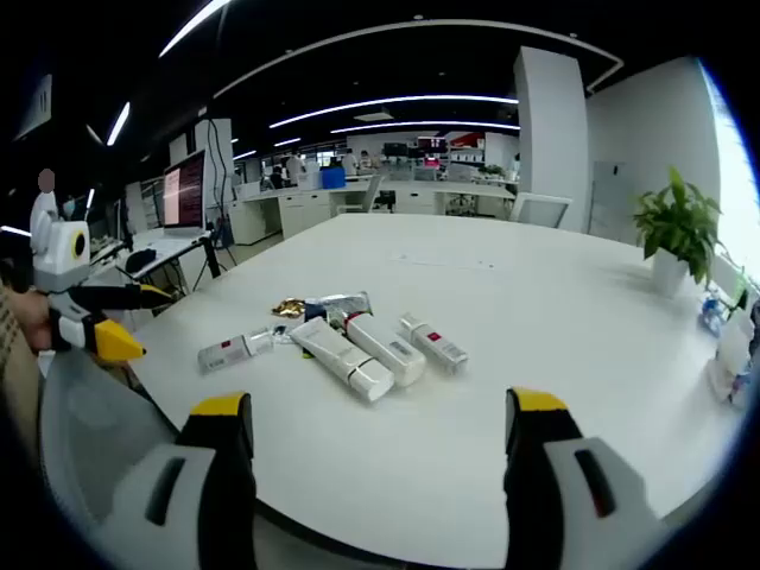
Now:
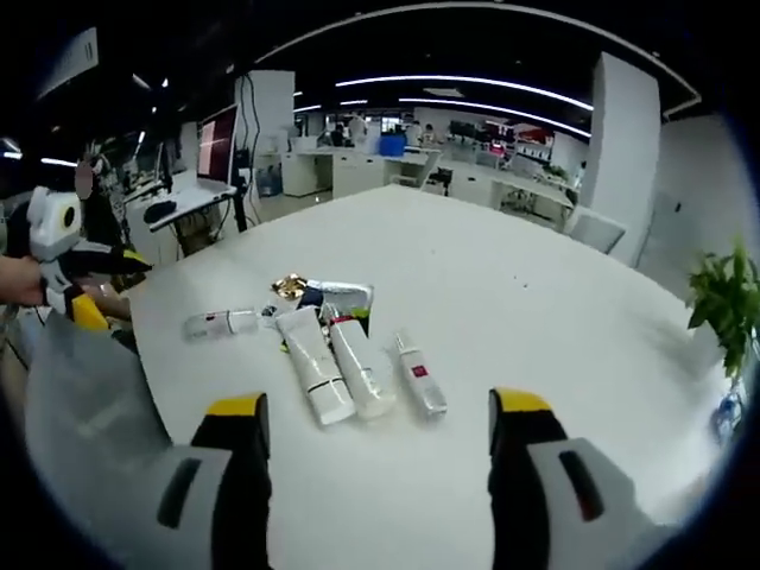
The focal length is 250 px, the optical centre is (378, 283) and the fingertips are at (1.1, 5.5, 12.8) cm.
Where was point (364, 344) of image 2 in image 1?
[380, 330]
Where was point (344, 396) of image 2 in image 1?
[378, 373]
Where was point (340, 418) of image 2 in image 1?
[384, 391]
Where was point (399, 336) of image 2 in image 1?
[405, 320]
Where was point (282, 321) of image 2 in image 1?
[295, 334]
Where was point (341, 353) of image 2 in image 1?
[364, 341]
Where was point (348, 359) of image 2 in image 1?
[371, 344]
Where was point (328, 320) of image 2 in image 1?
[341, 320]
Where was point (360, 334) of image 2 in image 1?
[375, 322]
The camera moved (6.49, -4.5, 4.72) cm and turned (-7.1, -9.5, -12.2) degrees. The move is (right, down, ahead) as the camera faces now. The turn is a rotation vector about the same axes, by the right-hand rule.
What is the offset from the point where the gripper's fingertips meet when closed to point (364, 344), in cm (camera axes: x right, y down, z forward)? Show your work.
Match in image 1: (380, 330)
Lens distortion: small
Corrected for the turn = (380, 330) rotated by (7.1, 9.5, 12.2) degrees = (415, 303)
Shift in x = 415 - 364 = 51 px
Pixels from centre = 415 - 378 = 37 px
Depth = (focal length * move right - pixels from centre * move ahead) / shift = (250 * 6.49 - 37 * 4.72) / 51 = (1622.5 - 174.64) / 51 = 1447.86 / 51 = 28.4 cm
Right of the camera = (x - centre x) * depth / focal length = (364 - 378) * 28.4 / 250 = -1.6 cm
Down from the camera = (y - centre y) * depth / focal length = (344 - 283) * 28.4 / 250 = 6.9 cm
Offset = (right, down, depth) - fingertips = (-1.6, 6.9, 28.4) - (1.1, 5.5, 12.8) = (-2.7, 1.4, 15.6) cm
Between the fingers? no
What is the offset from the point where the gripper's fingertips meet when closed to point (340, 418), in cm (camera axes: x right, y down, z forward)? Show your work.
Match in image 1: (384, 391)
Lens distortion: significant, but it mostly cancels in the depth
Corrected for the turn = (384, 391) rotated by (7.1, 9.5, 12.2) degrees = (405, 360)
Shift in x = 405 - 340 = 65 px
Pixels from centre = 405 - 378 = 27 px
Depth = (focal length * move right - pixels from centre * move ahead) / shift = (250 * 6.49 - 27 * 4.72) / 65 = (1622.5 - 127.44) / 65 = 1495.06 / 65 = 23.0 cm
Right of the camera: about -3.9 cm
Down from the camera: about 14.0 cm
Offset = (right, down, depth) - fingertips = (-3.9, 14.0, 23.0) - (1.1, 5.5, 12.8) = (-5.0, 8.5, 10.2) cm
Between the fingers? no
